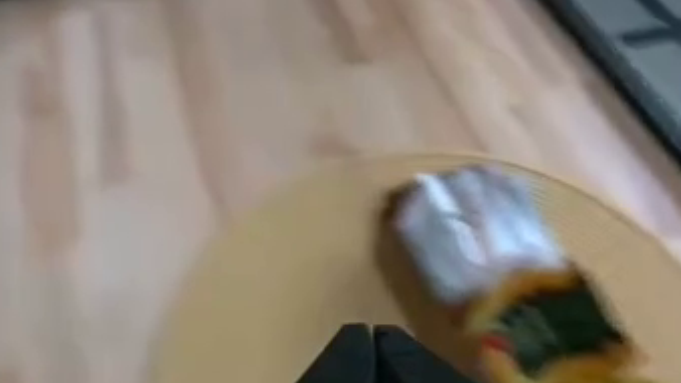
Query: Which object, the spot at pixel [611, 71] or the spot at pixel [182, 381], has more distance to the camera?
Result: the spot at pixel [611, 71]
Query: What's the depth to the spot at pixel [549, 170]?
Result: 20.2 inches
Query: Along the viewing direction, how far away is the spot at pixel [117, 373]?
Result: 15.7 inches
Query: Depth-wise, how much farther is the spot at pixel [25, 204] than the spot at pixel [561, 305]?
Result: 5.4 inches
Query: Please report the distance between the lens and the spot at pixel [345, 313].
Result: 16.8 inches
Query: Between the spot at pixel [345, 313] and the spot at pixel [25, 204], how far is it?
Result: 10.1 inches
